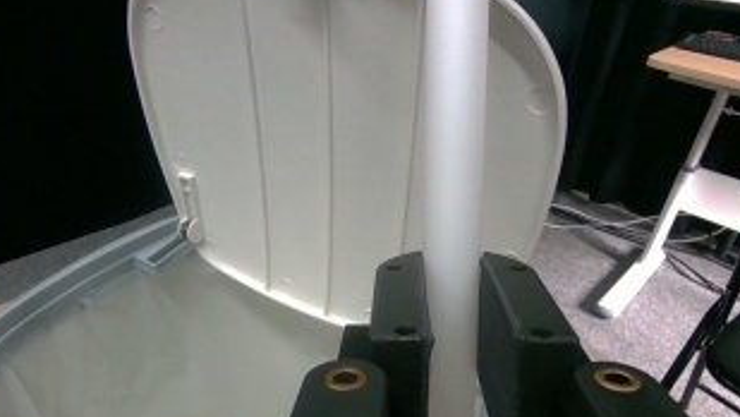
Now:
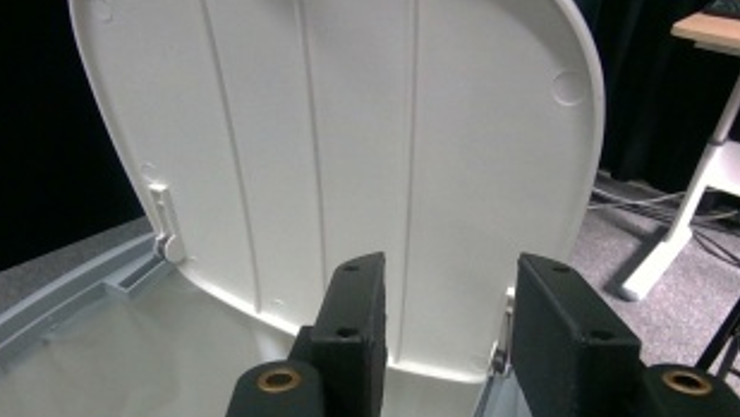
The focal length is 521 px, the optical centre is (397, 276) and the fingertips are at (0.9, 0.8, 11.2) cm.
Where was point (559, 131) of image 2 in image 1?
[530, 137]
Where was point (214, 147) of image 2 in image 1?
[241, 141]
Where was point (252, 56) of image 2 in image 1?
[283, 67]
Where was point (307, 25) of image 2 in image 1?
[332, 46]
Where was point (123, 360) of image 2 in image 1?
[142, 331]
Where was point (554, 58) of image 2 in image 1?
[528, 75]
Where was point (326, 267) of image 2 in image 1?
[332, 251]
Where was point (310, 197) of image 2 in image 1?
[322, 189]
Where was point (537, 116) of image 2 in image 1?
[514, 122]
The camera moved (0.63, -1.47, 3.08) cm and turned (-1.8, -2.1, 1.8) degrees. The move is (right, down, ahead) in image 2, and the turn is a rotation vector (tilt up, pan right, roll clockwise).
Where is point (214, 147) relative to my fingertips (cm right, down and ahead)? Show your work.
In image 1: (241, 141)
Lens distortion: small
Without the rotation = (241, 141) rotated by (1.8, 2.1, -1.8) degrees = (256, 130)
Shift in x = 256 - 214 = 42 px
Pixels from centre = 256 - 397 = -141 px
Depth = (focal length × move right - pixels from centre × move ahead) / shift = (521 × 0.63 - (-141) × 3.08) / 42 = (328.23 - (-434.28)) / 42 = 762.51 / 42 = 18.2 cm
Right of the camera = (x - centre x) × depth / focal length = (214 - 397) × 18.2 / 521 = -6.4 cm
Down from the camera = (y - centre y) × depth / focal length = (147 - 276) × 18.2 / 521 = -4.5 cm
Offset = (right, down, depth) - fingertips = (-6.4, -4.5, 18.2) - (0.9, 0.8, 11.2) = (-7.3, -5.3, 7.0) cm
Between the fingers? no
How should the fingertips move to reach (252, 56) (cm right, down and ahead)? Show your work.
In image 1: (283, 67)
Lens distortion: small
Without the rotation = (283, 67) rotated by (1.8, 2.1, -1.8) degrees = (295, 53)
Shift in x = 295 - 252 = 43 px
Pixels from centre = 295 - 397 = -102 px
Depth = (focal length × move right - pixels from centre × move ahead) / shift = (521 × 0.63 - (-102) × 3.08) / 43 = (328.23 - (-314.16)) / 43 = 642.39 / 43 = 14.9 cm
Right of the camera = (x - centre x) × depth / focal length = (252 - 397) × 14.9 / 521 = -4.1 cm
Down from the camera = (y - centre y) × depth / focal length = (56 - 276) × 14.9 / 521 = -6.3 cm
Offset = (right, down, depth) - fingertips = (-4.1, -6.3, 14.9) - (0.9, 0.8, 11.2) = (-5.0, -7.1, 3.7) cm
Between the fingers? no
